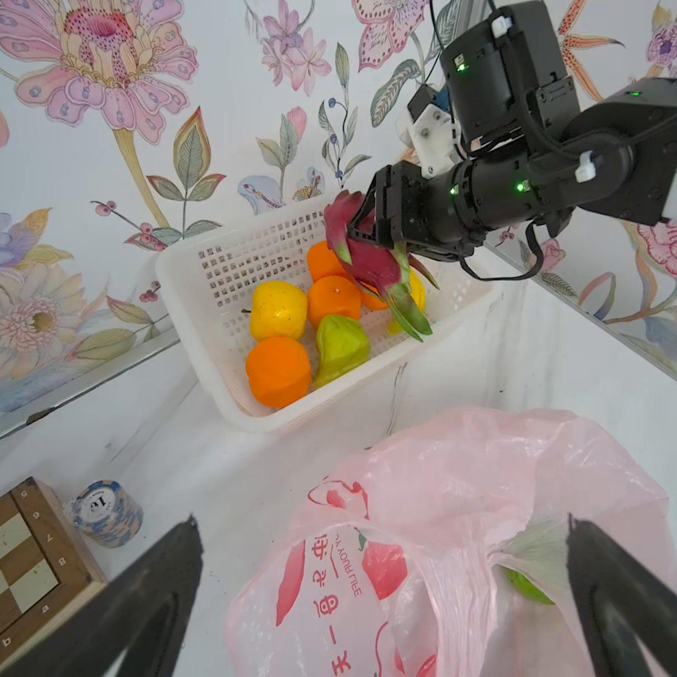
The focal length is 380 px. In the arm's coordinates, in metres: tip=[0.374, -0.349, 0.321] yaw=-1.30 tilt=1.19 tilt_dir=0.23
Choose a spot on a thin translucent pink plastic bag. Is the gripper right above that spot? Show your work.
Thin translucent pink plastic bag: pixel (465, 468)
Spot straight below the gripper: (354, 637)
Gap right in the image ≈ 0.077 m
Gap up in the image ≈ 0.089 m
Image right, in the arm's axes = (cos(yaw), sin(yaw)) = (cos(-1.30), sin(-1.30)) = (0.267, -0.964)
Image up, in the arm's axes = (-sin(yaw), cos(yaw)) = (0.964, 0.267)
Move = gap right * image right + gap up * image up = 0.077 * (0.267, -0.964) + 0.089 * (0.964, 0.267) = (0.106, -0.050) m
Target = tip + move = (0.374, -0.349) + (0.106, -0.050) = (0.480, -0.399) m
Distance to move = sqrt(0.106^2 + (-0.050)^2) = 0.117 m
Lined up (within 0.02 m)? 0.117 >= 0.02, so no
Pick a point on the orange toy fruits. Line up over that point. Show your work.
Orange toy fruits: pixel (278, 377)
Spot straight below the gripper: (354, 637)
Gap right in the image ≈ -0.090 m
Gap up in the image ≈ 0.206 m
Image right, in the arm's axes = (cos(yaw), sin(yaw)) = (cos(-1.30), sin(-1.30)) = (0.267, -0.964)
Image up, in the arm's axes = (-sin(yaw), cos(yaw)) = (0.964, 0.267)
Move = gap right * image right + gap up * image up = -0.090 * (0.267, -0.964) + 0.206 * (0.964, 0.267) = (0.175, 0.142) m
Target = tip + move = (0.374, -0.349) + (0.175, 0.142) = (0.549, -0.207) m
Distance to move = sqrt(0.175^2 + 0.142^2) = 0.225 m
Lined up to begin with (within 0.02 m)? 0.225 >= 0.02, so no
